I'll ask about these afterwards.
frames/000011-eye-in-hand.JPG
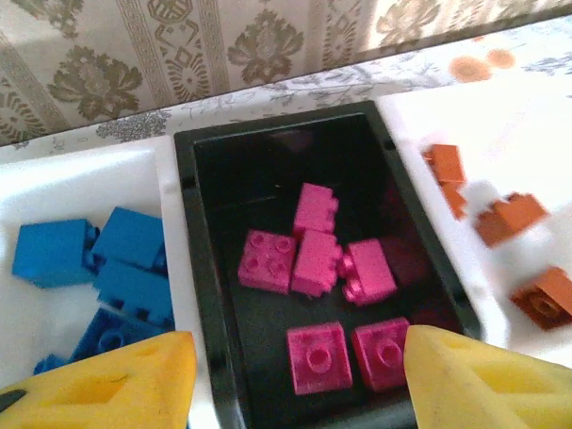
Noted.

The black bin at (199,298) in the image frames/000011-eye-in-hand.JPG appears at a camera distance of 16 cm.
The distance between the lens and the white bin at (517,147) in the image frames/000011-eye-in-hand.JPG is 26 cm.
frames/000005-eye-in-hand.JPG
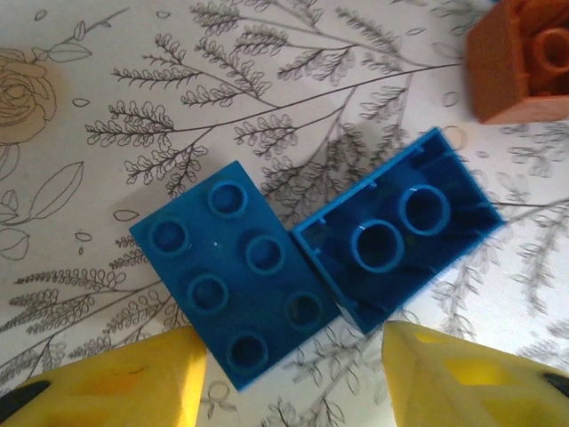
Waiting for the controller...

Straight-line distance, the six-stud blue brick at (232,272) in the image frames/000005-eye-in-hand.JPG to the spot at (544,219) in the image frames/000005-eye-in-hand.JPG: 11 cm.
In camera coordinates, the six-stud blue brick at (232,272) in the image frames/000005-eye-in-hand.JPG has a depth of 8 cm.
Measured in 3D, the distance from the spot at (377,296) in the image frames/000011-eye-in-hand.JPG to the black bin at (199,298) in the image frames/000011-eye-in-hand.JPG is 11 cm.
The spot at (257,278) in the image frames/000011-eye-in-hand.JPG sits 22 cm from the camera.
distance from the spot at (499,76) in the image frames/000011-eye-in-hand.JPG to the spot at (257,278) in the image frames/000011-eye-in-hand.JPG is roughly 31 cm
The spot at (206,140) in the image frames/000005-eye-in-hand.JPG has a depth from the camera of 11 cm.
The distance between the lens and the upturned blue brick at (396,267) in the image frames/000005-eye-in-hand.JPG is 9 cm.
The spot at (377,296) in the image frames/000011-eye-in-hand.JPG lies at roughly 22 cm from the camera.
